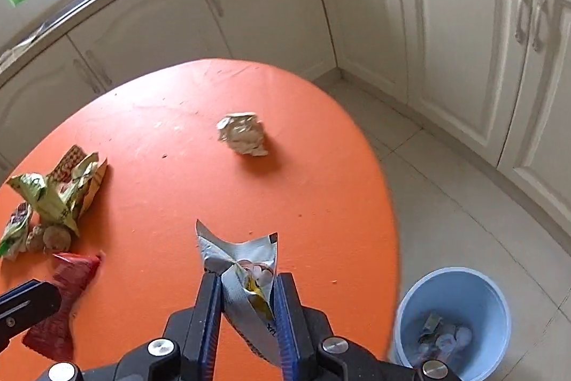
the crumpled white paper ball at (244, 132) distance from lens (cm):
25.7
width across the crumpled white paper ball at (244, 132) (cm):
3.8
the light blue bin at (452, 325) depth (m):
0.653
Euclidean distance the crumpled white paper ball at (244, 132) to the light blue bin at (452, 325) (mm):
746
